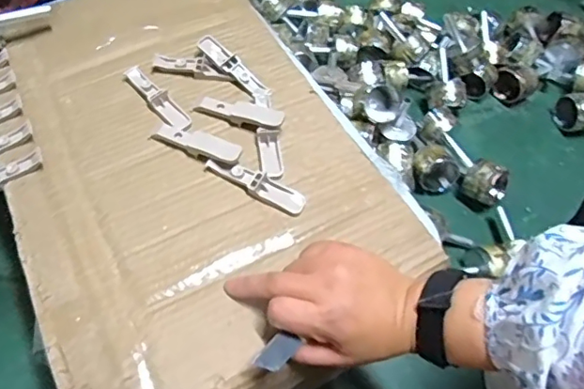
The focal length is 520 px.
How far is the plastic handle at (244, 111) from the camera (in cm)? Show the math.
Endpoints: (195, 106), (284, 119)
Actual span ≈ 9.2 cm
Apparent span = √((284 − 195)² + (119 − 106)²) = 90 px
Depth = focal length × actual span / apparent span = 520 × 9.2 / 90 = 53.2 cm
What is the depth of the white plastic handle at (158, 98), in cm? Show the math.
Endpoints: (130, 68), (185, 130)
Actual span ≈ 8.8 cm
Apparent span = √((185 − 130)² + (130 − 68)²) = 83 px
Depth = focal length × actual span / apparent span = 520 × 8.8 / 83 = 55.1 cm
